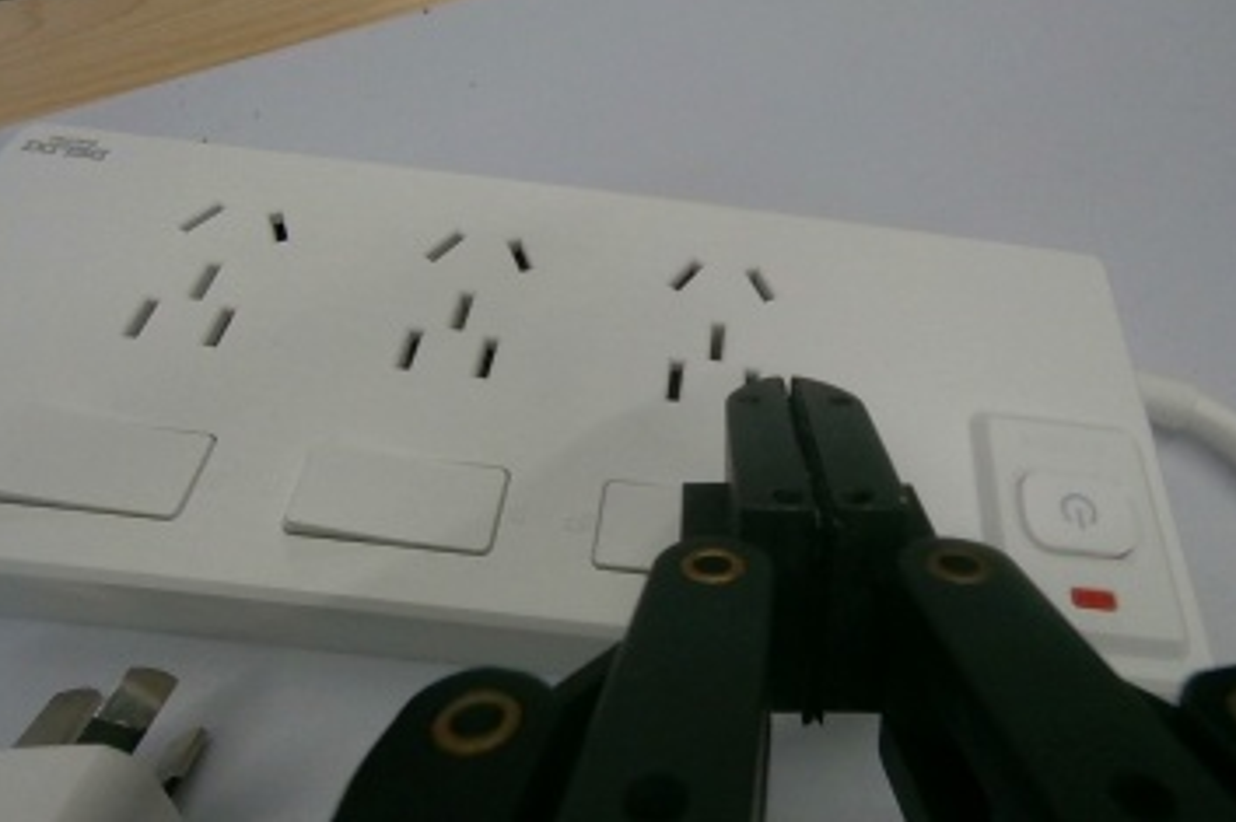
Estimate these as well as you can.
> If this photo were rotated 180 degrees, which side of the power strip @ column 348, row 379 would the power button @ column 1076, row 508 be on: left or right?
Left
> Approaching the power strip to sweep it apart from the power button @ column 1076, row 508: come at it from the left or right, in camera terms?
Right
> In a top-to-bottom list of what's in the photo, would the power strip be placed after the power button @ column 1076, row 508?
No
